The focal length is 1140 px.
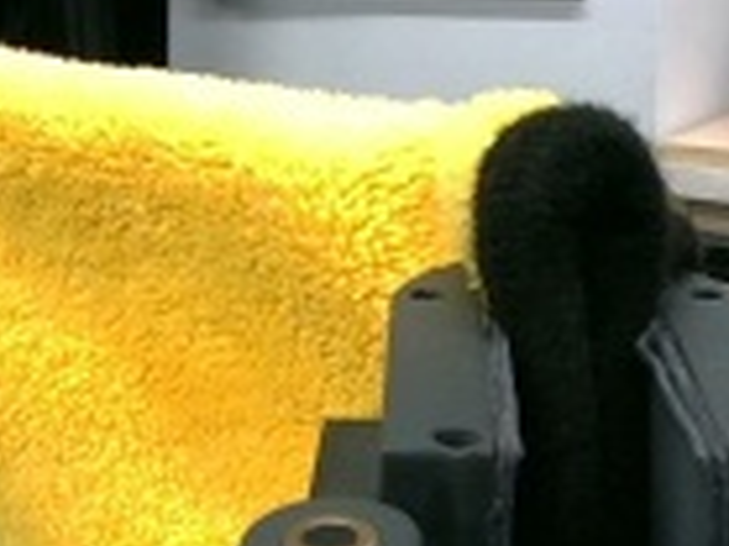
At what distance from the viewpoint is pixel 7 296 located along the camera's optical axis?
14.7cm

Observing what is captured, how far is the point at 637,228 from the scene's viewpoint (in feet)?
0.309

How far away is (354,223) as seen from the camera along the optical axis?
107 mm

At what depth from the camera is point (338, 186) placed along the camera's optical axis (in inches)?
4.27

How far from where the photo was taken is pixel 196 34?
1.801 m

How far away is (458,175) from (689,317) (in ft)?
0.077

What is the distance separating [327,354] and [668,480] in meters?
0.044

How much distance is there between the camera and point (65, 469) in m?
0.144

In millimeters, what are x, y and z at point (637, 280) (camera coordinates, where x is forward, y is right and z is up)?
(94, 23, -1)

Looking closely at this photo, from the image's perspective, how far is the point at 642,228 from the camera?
9.4cm

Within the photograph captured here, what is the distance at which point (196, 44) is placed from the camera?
71.13 inches

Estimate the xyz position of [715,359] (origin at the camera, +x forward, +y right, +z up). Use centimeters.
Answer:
(8.4, 2.7, -0.7)

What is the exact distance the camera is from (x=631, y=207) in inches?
3.70

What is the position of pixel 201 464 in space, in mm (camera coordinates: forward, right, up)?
(133, -18, -22)
